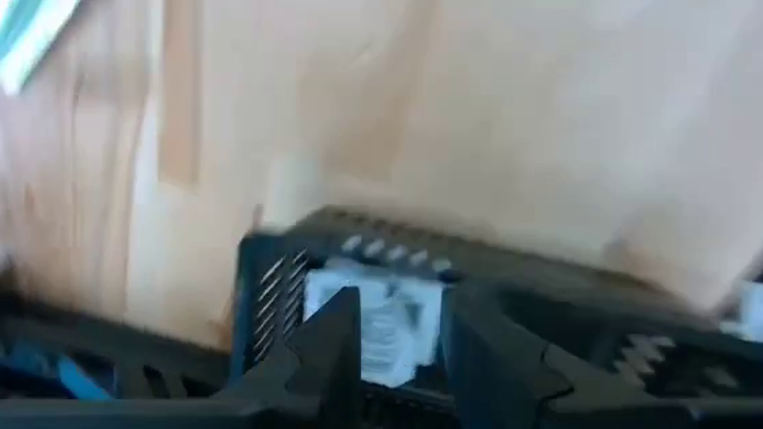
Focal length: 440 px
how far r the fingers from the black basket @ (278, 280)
The black basket @ (278, 280) is 0.045 m away.
